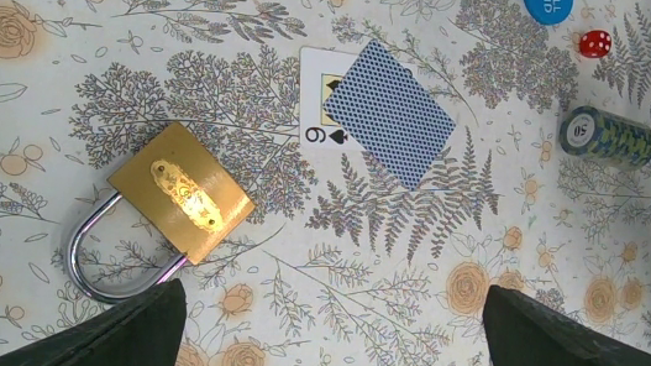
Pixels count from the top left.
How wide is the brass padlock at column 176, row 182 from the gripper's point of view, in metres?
0.058 metres.
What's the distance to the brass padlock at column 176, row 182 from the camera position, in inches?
11.3 inches.
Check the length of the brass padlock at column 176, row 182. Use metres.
0.099 metres.
